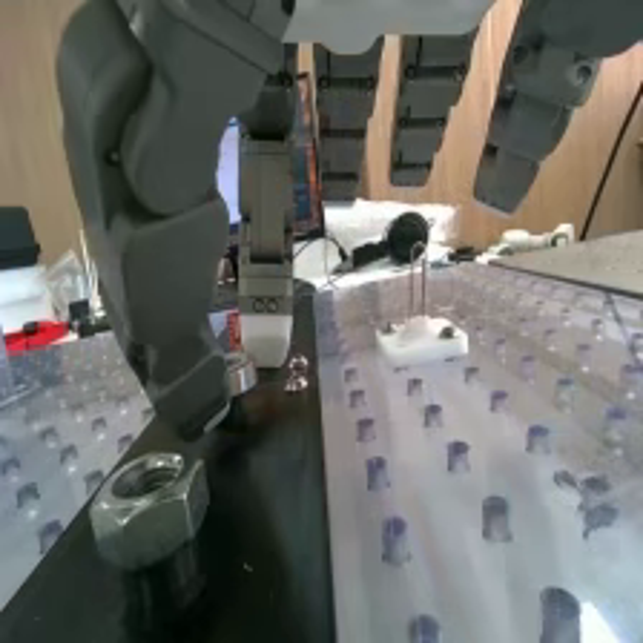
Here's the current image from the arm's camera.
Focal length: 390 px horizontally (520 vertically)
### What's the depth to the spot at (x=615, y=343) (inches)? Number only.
6.5

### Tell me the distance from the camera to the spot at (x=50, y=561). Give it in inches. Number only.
3.5

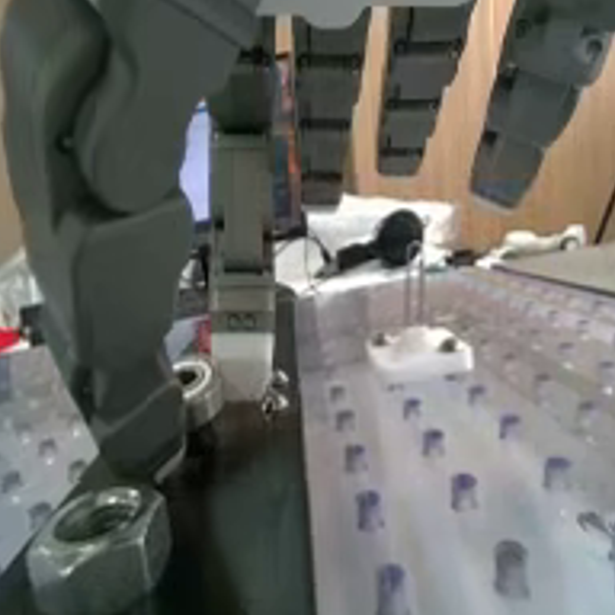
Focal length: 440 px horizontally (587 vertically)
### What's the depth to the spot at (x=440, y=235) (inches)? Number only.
45.3

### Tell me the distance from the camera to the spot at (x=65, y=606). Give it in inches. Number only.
2.4

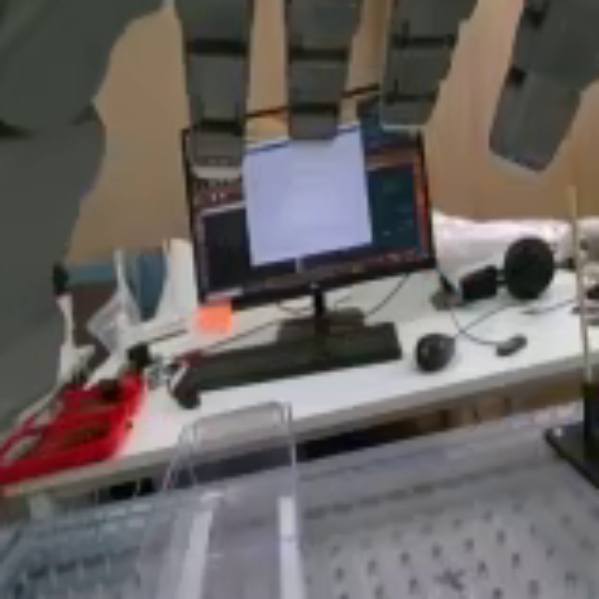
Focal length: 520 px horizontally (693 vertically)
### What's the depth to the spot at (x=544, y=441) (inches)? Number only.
19.1

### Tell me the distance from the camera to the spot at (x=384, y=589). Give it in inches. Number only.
14.1

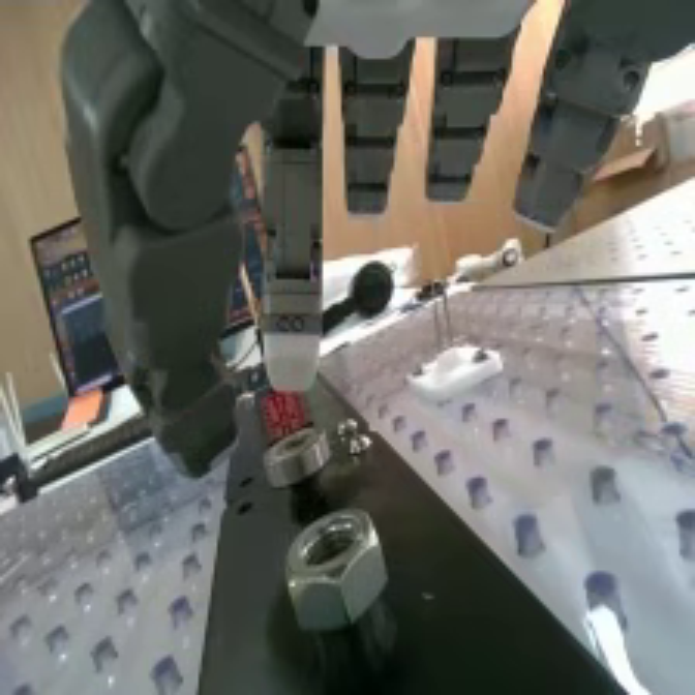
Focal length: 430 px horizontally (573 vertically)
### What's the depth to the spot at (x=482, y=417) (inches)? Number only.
6.8

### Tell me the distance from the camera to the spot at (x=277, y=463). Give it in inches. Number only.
5.6

